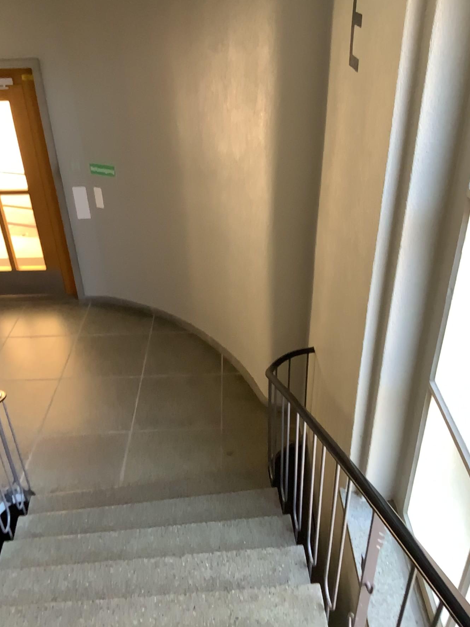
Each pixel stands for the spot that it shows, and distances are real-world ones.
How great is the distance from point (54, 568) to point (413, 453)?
72.3 inches

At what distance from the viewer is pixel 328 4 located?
286cm

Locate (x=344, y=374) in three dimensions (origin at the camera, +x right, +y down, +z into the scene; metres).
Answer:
(0.63, 0.35, 3.29)

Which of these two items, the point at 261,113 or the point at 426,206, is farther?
the point at 261,113

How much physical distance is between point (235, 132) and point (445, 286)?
7.67ft

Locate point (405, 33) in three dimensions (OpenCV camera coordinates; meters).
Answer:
(0.57, -0.93, 1.87)

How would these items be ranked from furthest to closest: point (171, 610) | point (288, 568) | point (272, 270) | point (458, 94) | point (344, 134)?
point (272, 270), point (344, 134), point (288, 568), point (171, 610), point (458, 94)

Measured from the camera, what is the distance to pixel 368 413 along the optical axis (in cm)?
270

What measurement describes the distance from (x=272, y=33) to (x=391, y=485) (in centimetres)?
258

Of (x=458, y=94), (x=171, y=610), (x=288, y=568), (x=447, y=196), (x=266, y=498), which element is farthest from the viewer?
(x=266, y=498)

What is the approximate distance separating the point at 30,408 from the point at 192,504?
6.33 ft

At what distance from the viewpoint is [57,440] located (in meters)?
4.42

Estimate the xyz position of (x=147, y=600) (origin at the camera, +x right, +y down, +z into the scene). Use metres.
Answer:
(-0.39, 1.27, 2.55)

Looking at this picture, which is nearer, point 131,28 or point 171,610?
point 171,610

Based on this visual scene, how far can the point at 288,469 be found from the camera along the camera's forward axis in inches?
134

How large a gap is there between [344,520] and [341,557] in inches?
5.7

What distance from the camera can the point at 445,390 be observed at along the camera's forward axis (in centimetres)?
229

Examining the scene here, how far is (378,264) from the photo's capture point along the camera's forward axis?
2.32 meters

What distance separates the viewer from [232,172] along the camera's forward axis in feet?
13.8

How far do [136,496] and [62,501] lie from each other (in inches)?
18.4

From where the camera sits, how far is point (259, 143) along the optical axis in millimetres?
3756

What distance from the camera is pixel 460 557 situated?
6.68 ft

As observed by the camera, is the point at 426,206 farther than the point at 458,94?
Yes
